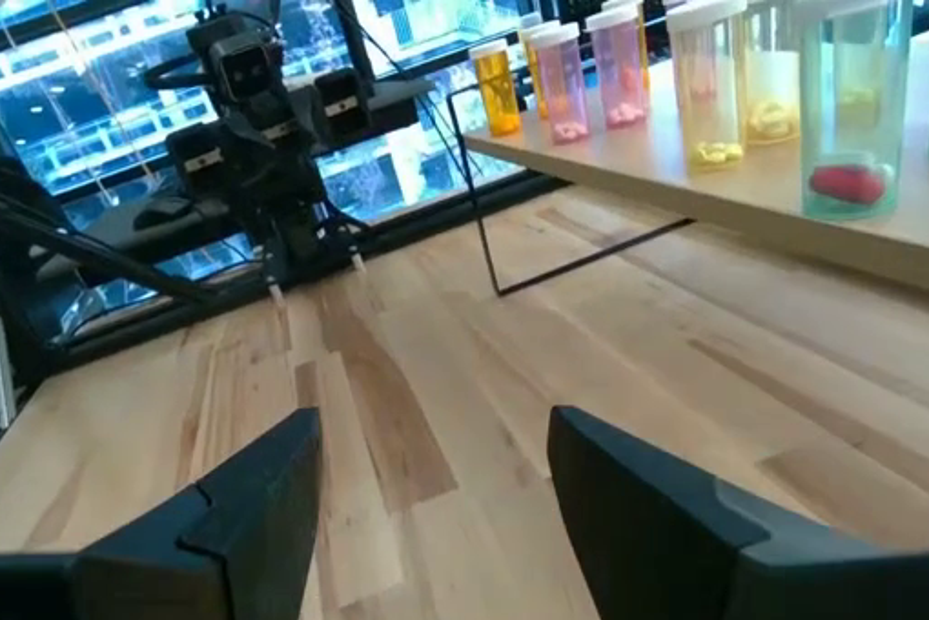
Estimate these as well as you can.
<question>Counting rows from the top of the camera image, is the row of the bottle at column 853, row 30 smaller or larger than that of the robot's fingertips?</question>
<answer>Smaller</answer>
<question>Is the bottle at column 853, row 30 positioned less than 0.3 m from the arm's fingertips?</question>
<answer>Yep</answer>
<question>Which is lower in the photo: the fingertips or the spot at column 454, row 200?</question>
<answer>The fingertips</answer>
